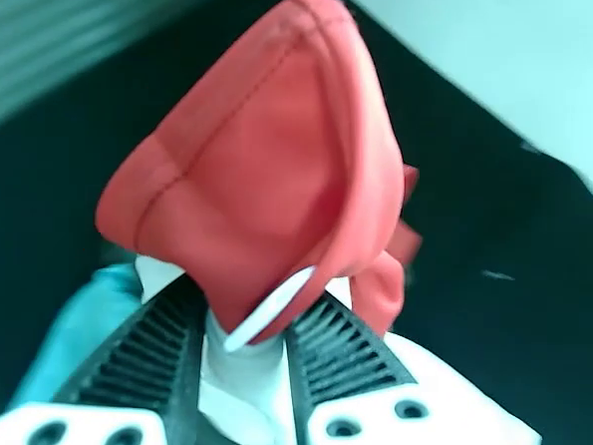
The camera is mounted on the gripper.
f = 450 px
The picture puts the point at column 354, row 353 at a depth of 9.3 cm.
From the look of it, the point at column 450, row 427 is 7.4 cm from the camera.
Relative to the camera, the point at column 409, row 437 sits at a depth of 7.2 cm.
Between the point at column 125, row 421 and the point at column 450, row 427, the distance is 5.3 cm.
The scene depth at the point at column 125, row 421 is 7.3 cm.
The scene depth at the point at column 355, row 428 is 7.6 cm.
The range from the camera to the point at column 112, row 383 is 8.6 cm.
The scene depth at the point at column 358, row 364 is 9.1 cm.
